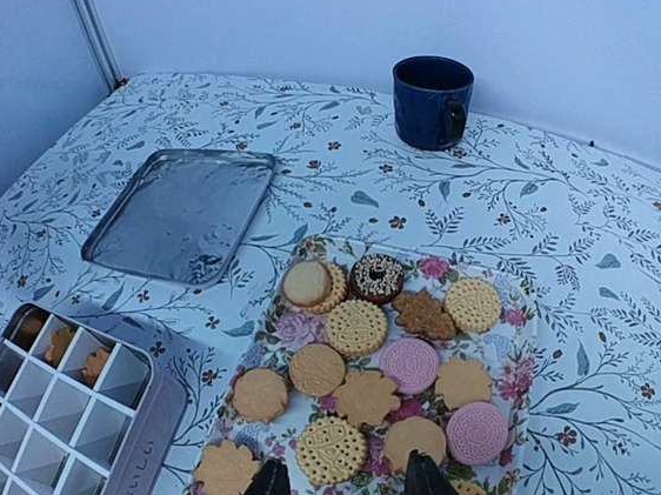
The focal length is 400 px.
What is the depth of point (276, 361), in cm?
30.0
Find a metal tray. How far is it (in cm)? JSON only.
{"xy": [180, 218], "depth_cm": 40.0}
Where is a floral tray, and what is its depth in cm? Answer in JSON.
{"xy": [503, 348], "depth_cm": 29.2}
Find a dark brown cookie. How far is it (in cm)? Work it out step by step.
Pixel: (424, 318)
Endpoints: (395, 320), (445, 312)
Span in the image = √((445 - 395)² + (320 - 312)²) = 51 px
Physical span ≈ 4.0 cm
Depth = focal length × physical span / span in the image = 400 × 4.0 / 51 = 31.4 cm
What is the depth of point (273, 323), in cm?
31.6
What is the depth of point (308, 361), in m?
0.290
